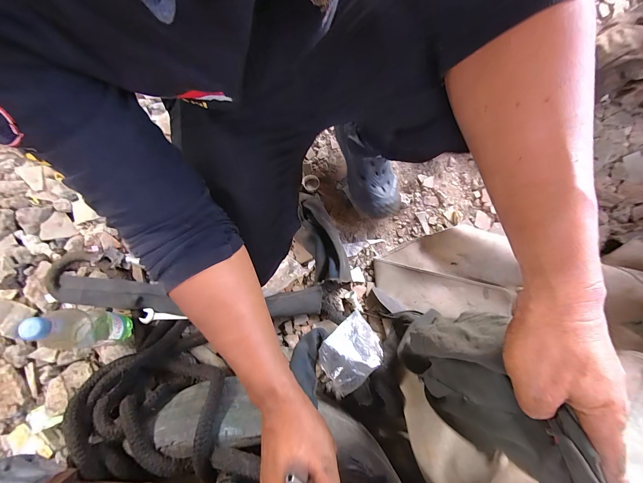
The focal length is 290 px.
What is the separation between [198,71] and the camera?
227 millimetres

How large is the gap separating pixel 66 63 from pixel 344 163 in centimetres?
60.7

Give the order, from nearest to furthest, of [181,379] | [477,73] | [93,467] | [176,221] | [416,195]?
1. [477,73]
2. [176,221]
3. [93,467]
4. [181,379]
5. [416,195]

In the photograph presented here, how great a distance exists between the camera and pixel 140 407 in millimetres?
513

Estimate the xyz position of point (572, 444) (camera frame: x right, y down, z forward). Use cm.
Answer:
(16.9, 13.6, 19.3)

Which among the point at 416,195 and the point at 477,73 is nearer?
the point at 477,73

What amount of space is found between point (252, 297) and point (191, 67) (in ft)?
0.706

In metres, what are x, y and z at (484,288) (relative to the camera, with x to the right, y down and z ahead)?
(0.370, 0.107, 0.652)

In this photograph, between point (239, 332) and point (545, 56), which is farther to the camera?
point (239, 332)

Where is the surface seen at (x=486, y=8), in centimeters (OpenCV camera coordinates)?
(10.9, -15.4, 19.0)

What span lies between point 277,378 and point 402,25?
366 mm

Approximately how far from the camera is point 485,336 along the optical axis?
283mm

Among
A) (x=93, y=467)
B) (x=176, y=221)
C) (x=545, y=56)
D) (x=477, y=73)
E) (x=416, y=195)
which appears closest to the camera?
(x=545, y=56)

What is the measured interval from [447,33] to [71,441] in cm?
72.5

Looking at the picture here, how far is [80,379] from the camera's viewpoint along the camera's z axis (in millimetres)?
627

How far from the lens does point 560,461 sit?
0.661 ft

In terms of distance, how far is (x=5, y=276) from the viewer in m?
0.674

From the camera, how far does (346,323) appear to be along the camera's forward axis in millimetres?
567

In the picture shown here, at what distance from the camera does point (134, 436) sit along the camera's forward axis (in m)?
0.468

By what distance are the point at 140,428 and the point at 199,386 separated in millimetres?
107

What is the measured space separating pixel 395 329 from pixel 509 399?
0.360 metres

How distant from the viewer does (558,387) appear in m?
0.186

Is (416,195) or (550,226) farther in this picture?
(416,195)
